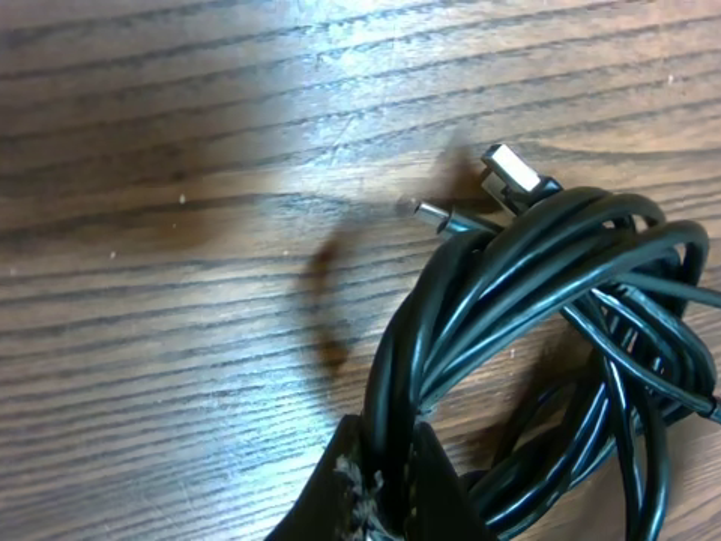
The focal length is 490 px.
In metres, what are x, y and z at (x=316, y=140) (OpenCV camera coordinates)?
(-0.010, -0.030, 0.114)

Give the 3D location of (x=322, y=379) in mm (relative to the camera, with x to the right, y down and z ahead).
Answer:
(-10, 30, 136)

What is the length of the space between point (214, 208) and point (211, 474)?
0.243ft

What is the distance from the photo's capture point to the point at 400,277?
0.431 ft

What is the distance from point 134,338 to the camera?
0.119m

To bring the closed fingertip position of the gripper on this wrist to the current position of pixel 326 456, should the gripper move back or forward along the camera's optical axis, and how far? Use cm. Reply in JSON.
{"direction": "back", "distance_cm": 1.9}

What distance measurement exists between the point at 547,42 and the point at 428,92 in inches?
1.35

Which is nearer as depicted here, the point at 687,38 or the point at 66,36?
the point at 66,36

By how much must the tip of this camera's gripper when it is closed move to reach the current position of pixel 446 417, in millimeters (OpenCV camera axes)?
(21, 12, 57)

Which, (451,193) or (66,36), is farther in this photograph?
(451,193)

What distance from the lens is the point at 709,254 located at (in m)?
0.160

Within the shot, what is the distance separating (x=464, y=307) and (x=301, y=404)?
65 mm

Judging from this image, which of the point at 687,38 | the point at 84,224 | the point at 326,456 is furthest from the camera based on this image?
the point at 687,38

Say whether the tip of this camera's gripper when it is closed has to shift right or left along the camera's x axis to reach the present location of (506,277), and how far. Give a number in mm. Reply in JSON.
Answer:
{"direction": "right", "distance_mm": 23}

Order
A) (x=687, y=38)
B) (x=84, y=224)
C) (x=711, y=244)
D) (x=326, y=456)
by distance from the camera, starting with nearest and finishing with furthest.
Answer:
(x=326, y=456) < (x=84, y=224) < (x=687, y=38) < (x=711, y=244)

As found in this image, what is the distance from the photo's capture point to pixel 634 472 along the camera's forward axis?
13.3 centimetres

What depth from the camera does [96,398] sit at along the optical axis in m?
0.121

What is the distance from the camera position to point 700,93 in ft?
0.450

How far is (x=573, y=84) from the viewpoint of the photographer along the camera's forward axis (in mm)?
126

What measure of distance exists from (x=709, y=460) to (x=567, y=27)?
0.194 meters

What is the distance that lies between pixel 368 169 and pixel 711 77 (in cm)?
10.8

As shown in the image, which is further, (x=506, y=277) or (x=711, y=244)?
(x=711, y=244)

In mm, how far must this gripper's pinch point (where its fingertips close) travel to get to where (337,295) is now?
45

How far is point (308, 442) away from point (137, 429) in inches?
1.77

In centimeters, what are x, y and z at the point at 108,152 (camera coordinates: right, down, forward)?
(-5.2, -2.4, 10.4)

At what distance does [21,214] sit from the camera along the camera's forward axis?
104 millimetres

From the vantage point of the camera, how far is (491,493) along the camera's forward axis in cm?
13.9
